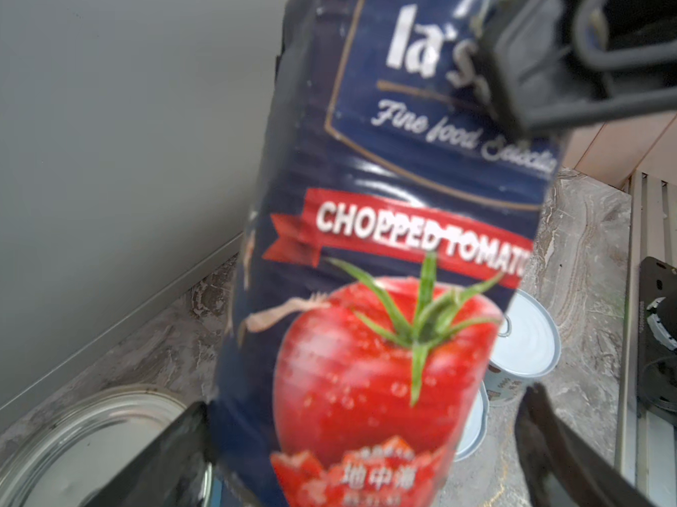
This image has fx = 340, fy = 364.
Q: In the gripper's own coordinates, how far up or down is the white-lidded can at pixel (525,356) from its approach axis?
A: down: 4.3 in
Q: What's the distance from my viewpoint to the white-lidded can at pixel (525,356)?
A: 10.0 in
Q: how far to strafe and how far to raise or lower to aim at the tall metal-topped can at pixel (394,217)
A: right: 0.2 in, then up: 2.4 in
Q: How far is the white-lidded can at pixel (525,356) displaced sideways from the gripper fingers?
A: right: 4.9 in
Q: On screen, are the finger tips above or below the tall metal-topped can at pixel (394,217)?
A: below
